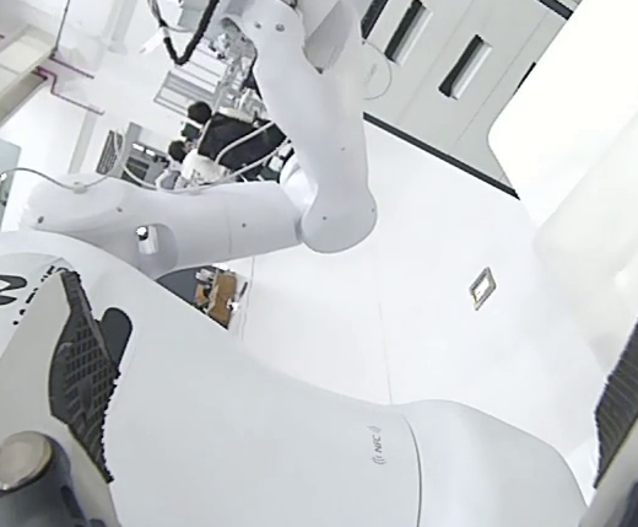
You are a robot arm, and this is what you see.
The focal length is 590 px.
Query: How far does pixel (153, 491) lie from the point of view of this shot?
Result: I'd estimate 386 mm.
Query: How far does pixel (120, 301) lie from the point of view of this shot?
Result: I'd estimate 461 mm.
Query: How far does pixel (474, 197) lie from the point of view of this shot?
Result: I'd estimate 2156 mm.
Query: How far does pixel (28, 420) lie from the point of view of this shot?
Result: I'd estimate 93 mm.
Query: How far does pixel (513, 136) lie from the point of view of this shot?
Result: I'd estimate 865 mm.
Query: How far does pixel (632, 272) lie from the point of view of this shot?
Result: I'd estimate 537 mm.
